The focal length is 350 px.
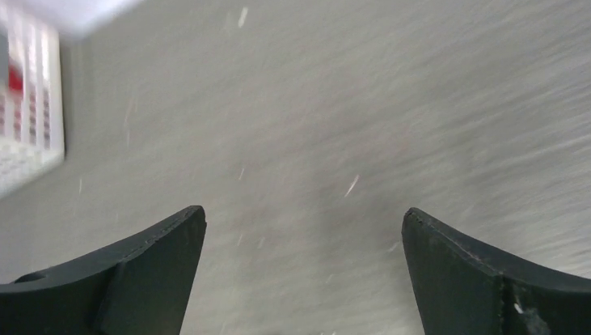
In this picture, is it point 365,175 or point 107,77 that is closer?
point 365,175

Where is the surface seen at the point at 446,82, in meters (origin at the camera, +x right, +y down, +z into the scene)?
(0.114, -0.064, 0.260)

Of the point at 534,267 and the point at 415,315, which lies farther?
the point at 415,315

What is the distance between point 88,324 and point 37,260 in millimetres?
428

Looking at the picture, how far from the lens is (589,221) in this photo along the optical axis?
0.203m

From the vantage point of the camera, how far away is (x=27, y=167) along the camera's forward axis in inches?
15.91

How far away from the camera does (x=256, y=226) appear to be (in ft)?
0.979

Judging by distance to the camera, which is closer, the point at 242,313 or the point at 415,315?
the point at 415,315

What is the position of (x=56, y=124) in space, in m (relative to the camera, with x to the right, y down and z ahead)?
(-0.295, -0.053, 0.439)

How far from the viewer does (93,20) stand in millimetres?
469

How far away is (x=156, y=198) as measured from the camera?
0.354 metres

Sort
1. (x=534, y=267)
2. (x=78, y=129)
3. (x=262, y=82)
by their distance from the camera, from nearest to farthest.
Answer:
1. (x=534, y=267)
2. (x=262, y=82)
3. (x=78, y=129)

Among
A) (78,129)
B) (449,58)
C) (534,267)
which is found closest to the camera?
(534,267)

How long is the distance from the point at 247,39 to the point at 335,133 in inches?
5.71

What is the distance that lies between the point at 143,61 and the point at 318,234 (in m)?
0.297

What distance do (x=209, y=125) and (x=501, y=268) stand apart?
0.305 meters

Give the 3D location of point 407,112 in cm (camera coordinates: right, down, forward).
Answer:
(8.6, -4.2, 26.7)

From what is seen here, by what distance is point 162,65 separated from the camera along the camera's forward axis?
1.307ft

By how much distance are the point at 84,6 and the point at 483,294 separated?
1.765 feet

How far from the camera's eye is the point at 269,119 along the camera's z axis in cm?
31.9

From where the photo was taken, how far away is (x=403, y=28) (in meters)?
0.285

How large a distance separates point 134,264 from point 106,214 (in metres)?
0.332

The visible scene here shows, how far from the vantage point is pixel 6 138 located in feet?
1.227
